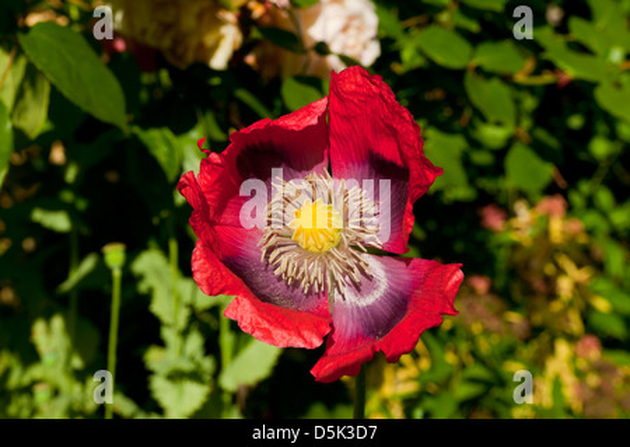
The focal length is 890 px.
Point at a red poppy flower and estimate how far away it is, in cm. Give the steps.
Position in the image: (324, 227)
Edges: (304, 107), (346, 373)
Apparent span = sqrt((346 - 304)**2 + (373 - 107)**2) = 269 px
Physical span ~ 9.1 cm
Depth = focal length * physical span / apparent span = 890 * 9.1 / 269 = 30.1 cm
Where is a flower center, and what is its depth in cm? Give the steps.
Position in the image: (319, 233)
Edges: (298, 181), (342, 294)
Apparent span = sqrt((342 - 298)**2 + (294 - 181)**2) = 121 px
Physical span ~ 4.3 cm
Depth = focal length * physical span / apparent span = 890 * 4.3 / 121 = 31.6 cm
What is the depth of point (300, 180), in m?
0.320
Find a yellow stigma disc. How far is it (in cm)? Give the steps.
Position in the image: (317, 227)
Edges: (303, 205), (331, 247)
Apparent span = sqrt((331 - 303)**2 + (247 - 205)**2) = 50 px
Physical span ~ 1.8 cm
Depth = focal length * physical span / apparent span = 890 * 1.8 / 50 = 32.0 cm
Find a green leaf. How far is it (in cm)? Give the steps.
Position in the image: (76, 70)
Edges: (31, 28), (126, 121)
Apparent span = sqrt((126 - 31)**2 + (121 - 28)**2) = 133 px
Physical span ~ 4.5 cm
Depth = focal length * physical span / apparent span = 890 * 4.5 / 133 = 30.1 cm
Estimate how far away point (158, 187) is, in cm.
36.2
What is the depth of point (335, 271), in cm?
31.4
